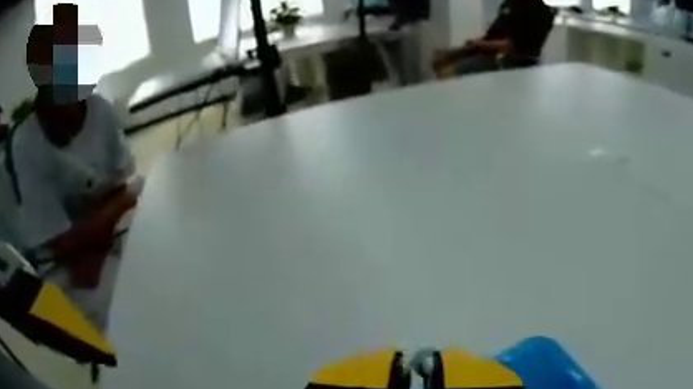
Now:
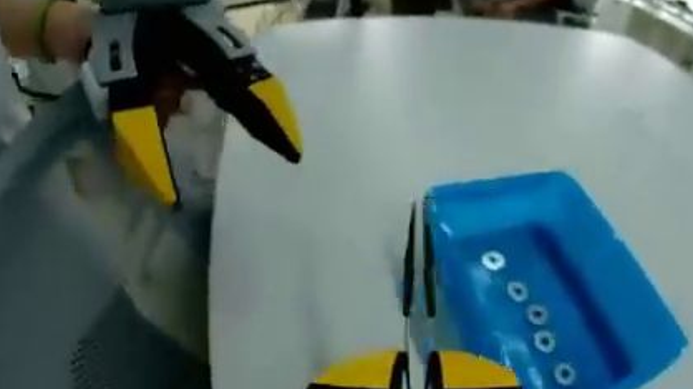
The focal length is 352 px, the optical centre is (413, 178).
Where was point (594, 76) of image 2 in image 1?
[554, 123]
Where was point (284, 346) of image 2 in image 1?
out of view
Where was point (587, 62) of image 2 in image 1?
[541, 106]
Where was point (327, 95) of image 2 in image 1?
[221, 241]
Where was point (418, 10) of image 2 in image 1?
[355, 86]
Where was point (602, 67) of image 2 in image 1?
[559, 107]
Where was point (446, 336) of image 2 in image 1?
out of view
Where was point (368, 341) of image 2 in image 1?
out of view
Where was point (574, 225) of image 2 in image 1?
out of view
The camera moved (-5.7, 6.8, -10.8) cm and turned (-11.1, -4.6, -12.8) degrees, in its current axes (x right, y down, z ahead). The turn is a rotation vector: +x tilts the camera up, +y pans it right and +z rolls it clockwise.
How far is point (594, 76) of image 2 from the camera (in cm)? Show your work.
Same point in image 1: (554, 123)
Lens distortion: too large to triangulate
Depth by eye ≈ 59.7 cm
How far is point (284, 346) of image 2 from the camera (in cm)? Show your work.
Same point in image 1: out of view, so can't triangulate
Depth by eye ≈ 19.1 cm
